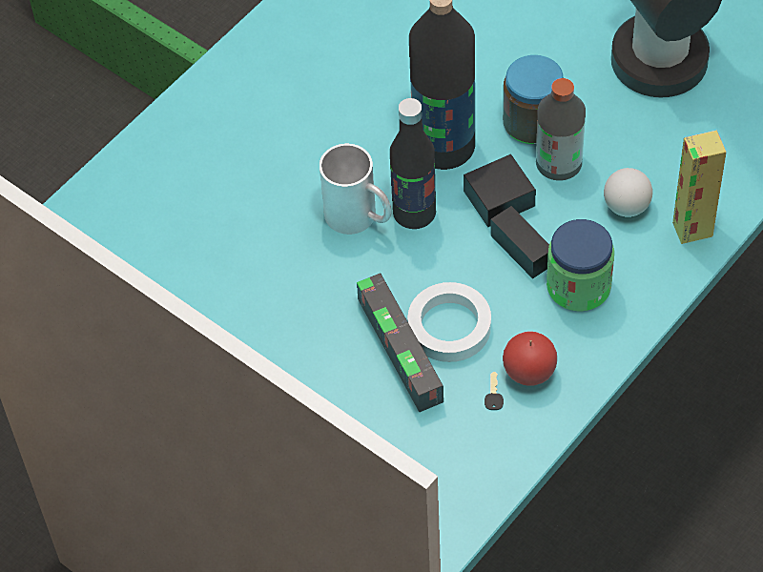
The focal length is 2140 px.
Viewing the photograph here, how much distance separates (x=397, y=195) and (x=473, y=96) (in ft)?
0.562

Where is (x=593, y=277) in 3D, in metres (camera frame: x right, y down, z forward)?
(0.277, -0.011, 2.784)

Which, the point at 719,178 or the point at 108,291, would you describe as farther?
the point at 719,178

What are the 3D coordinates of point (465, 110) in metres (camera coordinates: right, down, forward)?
(0.115, -0.239, 2.901)

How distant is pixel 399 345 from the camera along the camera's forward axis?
2783 millimetres

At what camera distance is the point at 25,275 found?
272.9 cm

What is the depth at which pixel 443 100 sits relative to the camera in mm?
2864

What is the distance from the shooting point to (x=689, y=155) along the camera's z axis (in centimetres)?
276.2

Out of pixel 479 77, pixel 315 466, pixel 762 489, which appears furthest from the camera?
pixel 762 489

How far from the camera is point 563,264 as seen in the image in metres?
2.777

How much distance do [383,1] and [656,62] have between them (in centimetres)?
42.5

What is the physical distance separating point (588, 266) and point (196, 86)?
68.0 centimetres

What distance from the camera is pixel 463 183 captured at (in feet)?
9.685

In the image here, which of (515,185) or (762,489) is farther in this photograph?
(762,489)

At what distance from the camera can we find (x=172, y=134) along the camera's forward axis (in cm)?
304.5

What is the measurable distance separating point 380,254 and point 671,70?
1.653 ft

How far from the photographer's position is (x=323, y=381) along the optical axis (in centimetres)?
280.7
